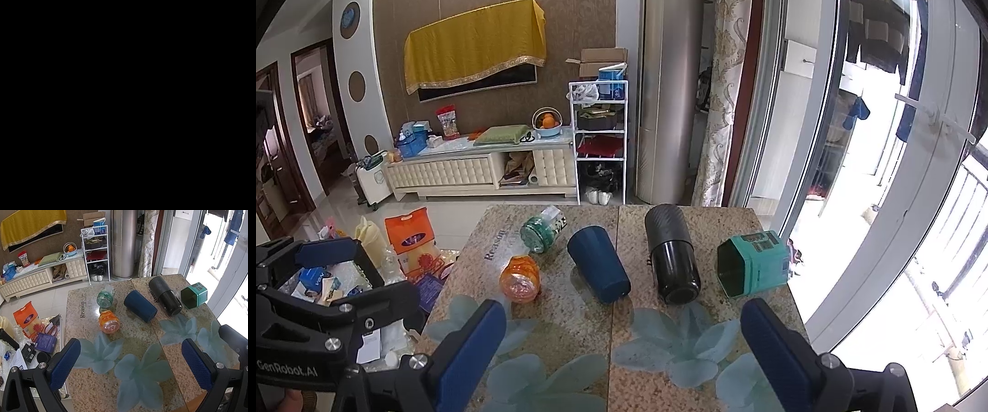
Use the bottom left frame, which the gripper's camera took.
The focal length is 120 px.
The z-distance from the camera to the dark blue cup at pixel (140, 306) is 416 millimeters.
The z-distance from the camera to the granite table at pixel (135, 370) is 332 millimeters.
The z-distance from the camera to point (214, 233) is 1429 millimeters.
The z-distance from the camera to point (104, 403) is 267 millimeters.
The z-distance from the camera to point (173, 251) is 1546 millimeters.
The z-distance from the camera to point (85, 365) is 341 millimeters.
